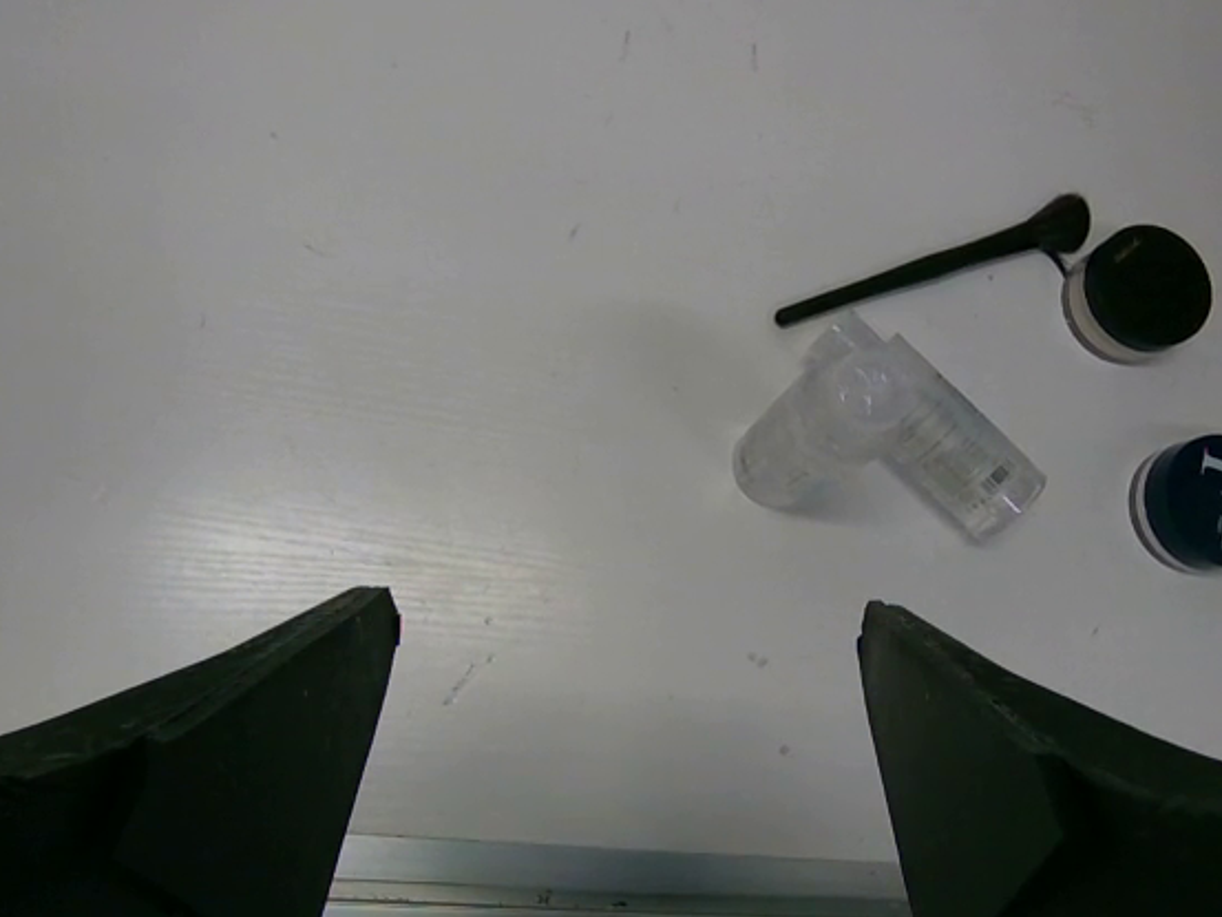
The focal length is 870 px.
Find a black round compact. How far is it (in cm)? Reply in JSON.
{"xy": [1139, 290], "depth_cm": 40.8}
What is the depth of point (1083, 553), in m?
0.410
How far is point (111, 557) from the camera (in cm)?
34.9
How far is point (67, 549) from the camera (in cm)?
34.7
